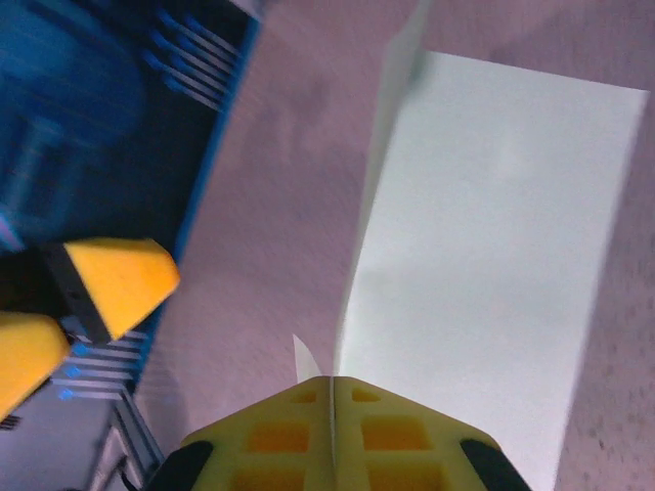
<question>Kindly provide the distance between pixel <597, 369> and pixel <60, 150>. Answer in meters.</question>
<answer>around 0.704 m</answer>
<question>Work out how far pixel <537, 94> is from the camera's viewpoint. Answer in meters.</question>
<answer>around 0.262 m</answer>
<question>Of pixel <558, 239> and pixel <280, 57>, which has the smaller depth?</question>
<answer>pixel <558, 239></answer>
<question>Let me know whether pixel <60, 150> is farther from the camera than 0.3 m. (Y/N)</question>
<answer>Y</answer>
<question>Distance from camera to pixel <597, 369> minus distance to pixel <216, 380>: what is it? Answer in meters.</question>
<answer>around -0.273 m</answer>
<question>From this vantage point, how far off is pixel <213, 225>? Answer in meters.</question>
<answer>around 0.603 m</answer>
